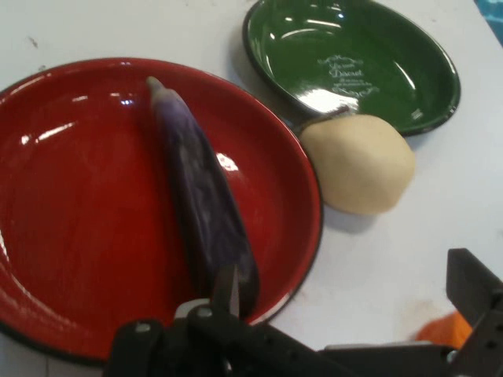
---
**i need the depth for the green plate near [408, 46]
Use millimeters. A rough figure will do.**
Approximately 525 millimetres

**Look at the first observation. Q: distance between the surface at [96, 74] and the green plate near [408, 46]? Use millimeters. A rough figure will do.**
Approximately 335 millimetres

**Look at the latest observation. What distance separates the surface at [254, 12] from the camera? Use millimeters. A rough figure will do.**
Approximately 472 millimetres

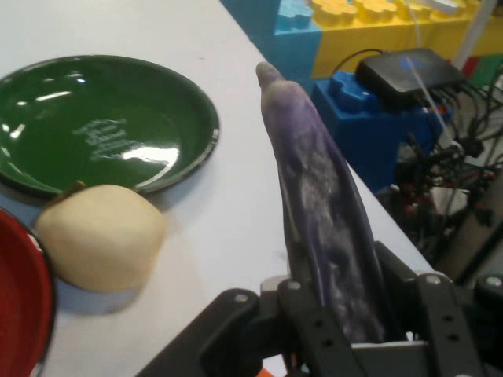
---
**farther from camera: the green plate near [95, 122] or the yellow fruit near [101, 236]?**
The green plate

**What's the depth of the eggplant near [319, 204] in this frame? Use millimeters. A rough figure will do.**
Approximately 178 millimetres

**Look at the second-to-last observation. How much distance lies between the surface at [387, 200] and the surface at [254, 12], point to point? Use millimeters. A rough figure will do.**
Approximately 239 millimetres

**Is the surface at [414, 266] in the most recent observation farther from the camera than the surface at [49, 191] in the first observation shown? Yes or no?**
Yes

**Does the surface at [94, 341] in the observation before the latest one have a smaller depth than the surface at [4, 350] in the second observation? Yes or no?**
Yes

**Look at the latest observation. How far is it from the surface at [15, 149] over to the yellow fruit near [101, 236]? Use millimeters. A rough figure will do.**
Approximately 183 millimetres

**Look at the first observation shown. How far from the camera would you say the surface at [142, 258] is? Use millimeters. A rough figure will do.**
Approximately 316 millimetres

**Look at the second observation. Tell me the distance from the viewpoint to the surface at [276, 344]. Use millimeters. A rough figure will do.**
Approximately 140 millimetres

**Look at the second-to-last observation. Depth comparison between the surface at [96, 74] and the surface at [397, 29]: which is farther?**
The surface at [397, 29]

